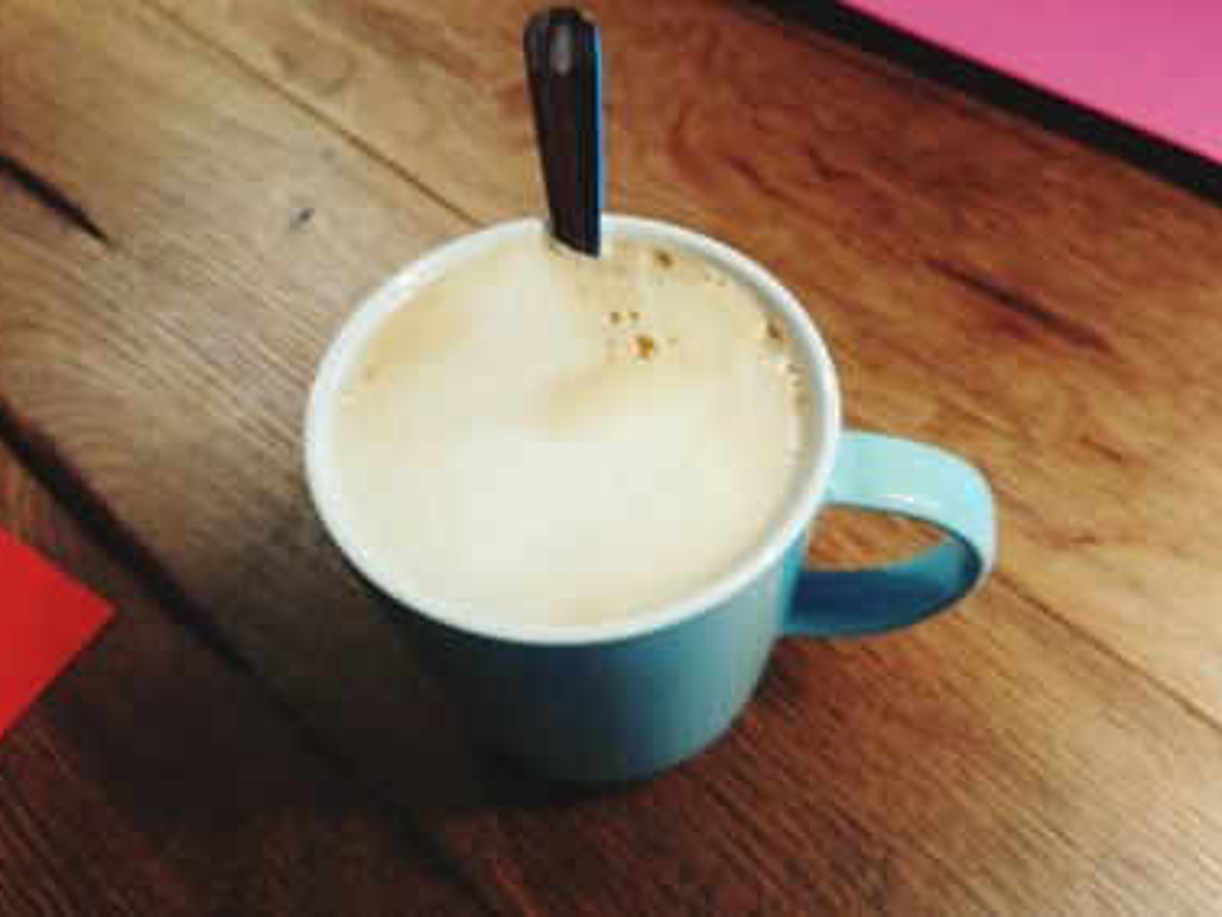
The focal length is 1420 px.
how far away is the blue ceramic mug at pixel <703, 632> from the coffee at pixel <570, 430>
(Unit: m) around 0.045 m
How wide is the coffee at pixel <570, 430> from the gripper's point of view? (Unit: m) around 0.081 m
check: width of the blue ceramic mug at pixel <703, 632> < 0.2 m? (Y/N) Y
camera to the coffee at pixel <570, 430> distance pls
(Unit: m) around 0.246 m
